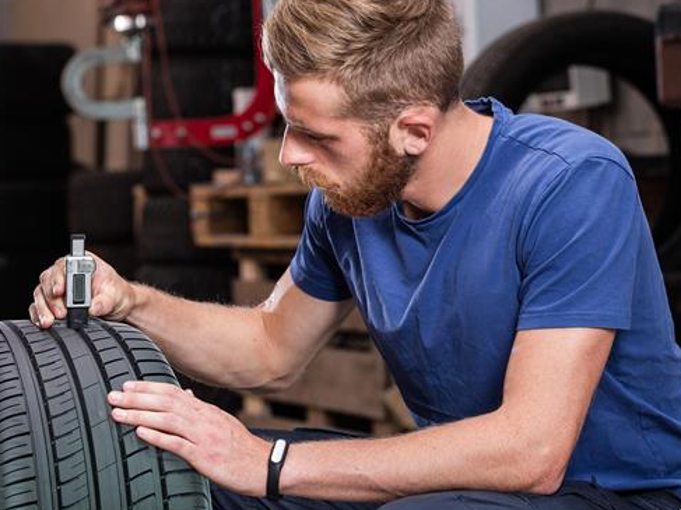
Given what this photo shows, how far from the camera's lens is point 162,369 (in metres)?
2.01

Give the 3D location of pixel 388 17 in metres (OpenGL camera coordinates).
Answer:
(0.05, 0.27, -1.98)

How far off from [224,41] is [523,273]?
9.89ft

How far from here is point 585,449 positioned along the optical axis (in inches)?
83.5

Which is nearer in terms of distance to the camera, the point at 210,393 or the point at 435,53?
the point at 435,53

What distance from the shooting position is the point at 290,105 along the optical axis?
80.7 inches

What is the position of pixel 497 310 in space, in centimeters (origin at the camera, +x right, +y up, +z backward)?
(18, -7, -206)

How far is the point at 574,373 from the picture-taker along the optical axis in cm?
195

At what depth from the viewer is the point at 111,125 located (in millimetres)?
7070

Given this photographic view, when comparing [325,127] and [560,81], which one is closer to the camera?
[325,127]

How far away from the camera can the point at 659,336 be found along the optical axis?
82.6 inches

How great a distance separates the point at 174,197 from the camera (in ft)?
16.3

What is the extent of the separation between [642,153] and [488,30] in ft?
1.81

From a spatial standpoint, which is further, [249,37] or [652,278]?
[249,37]

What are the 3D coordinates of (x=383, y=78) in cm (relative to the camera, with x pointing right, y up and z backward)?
(5, 20, -199)

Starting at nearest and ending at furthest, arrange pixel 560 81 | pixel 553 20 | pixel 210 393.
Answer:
pixel 210 393 → pixel 553 20 → pixel 560 81

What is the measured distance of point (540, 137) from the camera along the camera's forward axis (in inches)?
82.6

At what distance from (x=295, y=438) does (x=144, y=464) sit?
16.7 inches

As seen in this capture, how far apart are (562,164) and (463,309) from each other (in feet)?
0.68

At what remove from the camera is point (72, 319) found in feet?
6.91

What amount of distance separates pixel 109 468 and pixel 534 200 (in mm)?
574

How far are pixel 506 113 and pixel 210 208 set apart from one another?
2547 millimetres

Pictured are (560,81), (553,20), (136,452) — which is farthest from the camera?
(560,81)
